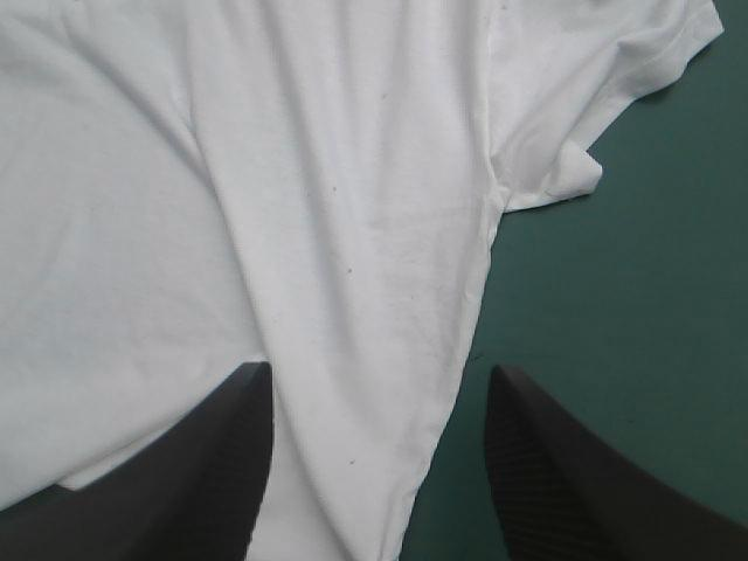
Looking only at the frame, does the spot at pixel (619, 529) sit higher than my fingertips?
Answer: No.
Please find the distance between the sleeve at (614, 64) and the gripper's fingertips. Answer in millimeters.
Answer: Roughly 329 millimeters.
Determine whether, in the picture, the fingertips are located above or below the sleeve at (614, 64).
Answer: Below.
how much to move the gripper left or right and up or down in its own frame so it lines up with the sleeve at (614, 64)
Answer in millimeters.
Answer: Right: 151 millimeters; up: 54 millimeters.
